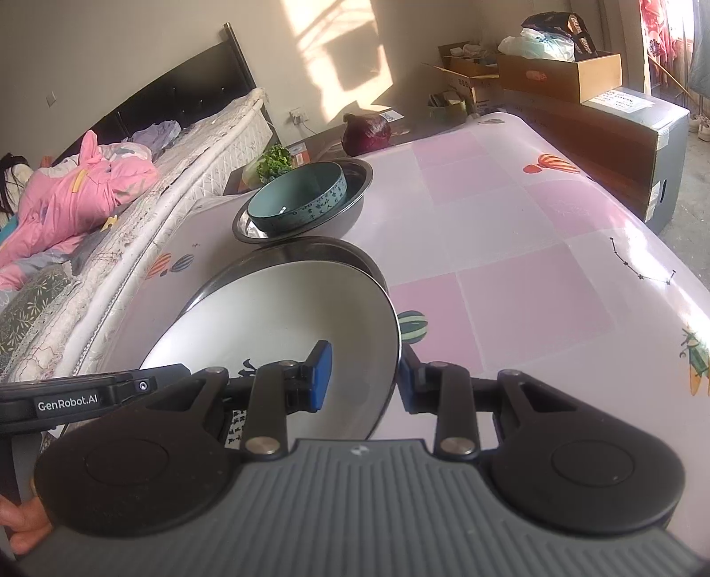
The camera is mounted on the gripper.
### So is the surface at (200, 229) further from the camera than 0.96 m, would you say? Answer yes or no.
No.

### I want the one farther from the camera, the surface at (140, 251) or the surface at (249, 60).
Checking the surface at (140, 251) against the surface at (249, 60), the farther from the camera turns out to be the surface at (249, 60).

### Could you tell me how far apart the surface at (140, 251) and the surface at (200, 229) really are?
The distance of the surface at (140, 251) from the surface at (200, 229) is about 0.194 m.

